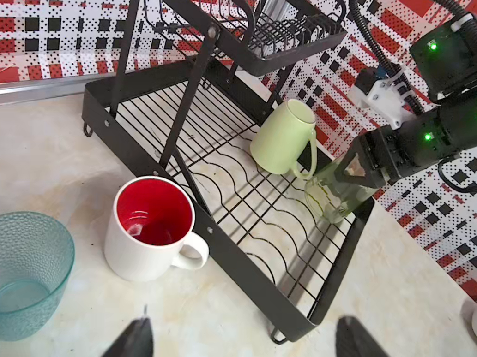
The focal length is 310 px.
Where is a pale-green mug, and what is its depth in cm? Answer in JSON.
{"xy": [281, 139], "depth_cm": 50.2}
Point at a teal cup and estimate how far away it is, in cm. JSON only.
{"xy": [10, 272], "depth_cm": 29.2}
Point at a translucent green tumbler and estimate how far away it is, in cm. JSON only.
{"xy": [331, 199], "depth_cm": 51.3}
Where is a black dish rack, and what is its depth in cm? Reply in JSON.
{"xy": [335, 282], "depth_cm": 40.0}
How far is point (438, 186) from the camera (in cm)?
64.9
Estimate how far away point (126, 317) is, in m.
0.327
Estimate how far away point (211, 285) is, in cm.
38.9
